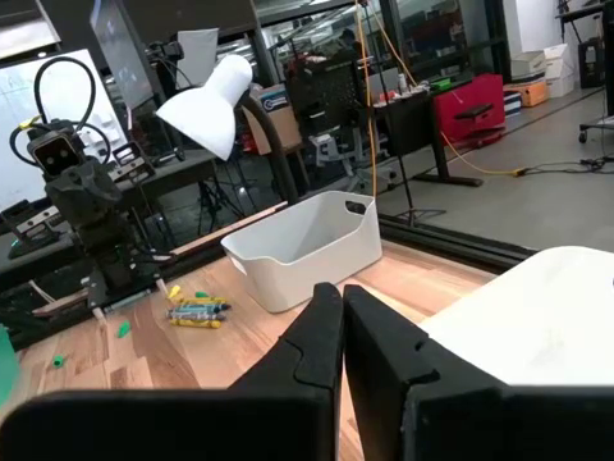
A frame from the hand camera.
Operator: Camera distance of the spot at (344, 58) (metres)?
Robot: About 2.398 m.
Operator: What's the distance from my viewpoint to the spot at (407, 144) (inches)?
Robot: Looks like 129.9 in.
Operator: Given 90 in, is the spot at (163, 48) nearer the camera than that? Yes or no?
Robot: Yes.
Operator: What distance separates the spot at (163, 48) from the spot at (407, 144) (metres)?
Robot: The distance is about 2.488 m.
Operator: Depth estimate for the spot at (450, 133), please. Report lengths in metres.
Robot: 3.988 m or so.
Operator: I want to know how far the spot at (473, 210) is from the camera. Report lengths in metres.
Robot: Depth: 2.719 m.
